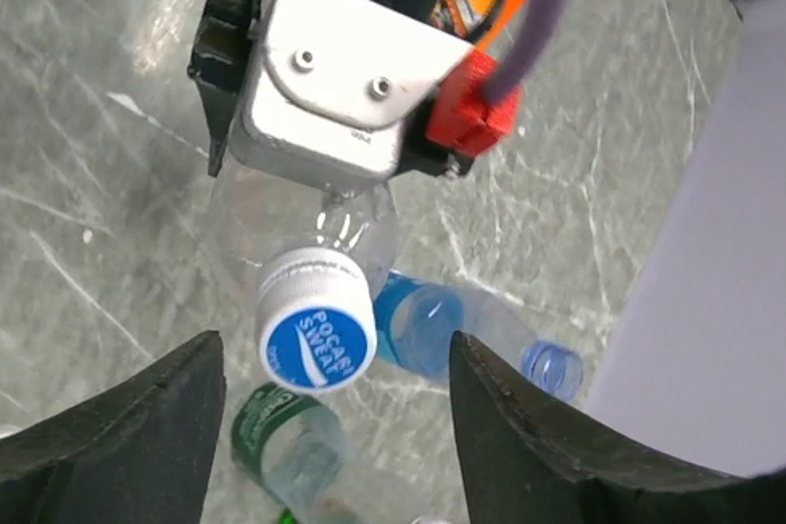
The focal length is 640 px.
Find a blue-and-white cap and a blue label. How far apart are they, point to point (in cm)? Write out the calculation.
Blue-and-white cap: at (314, 308), depth ~ 15.4 cm
Blue label: at (318, 345), depth ~ 15.7 cm
Offset across the image ~ 0.9 cm
Depth offset = 15.7 - 15.4 = 0.3 cm
Straight-line distance = sqrt(offset across the image**2 + depth offset**2) = sqrt(0.9**2 + 0.3**2) = 0.9 cm
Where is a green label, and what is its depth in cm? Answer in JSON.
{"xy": [271, 405], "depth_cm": 42.0}
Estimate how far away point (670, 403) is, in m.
0.67
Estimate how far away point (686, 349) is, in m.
0.69
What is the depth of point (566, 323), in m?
0.69
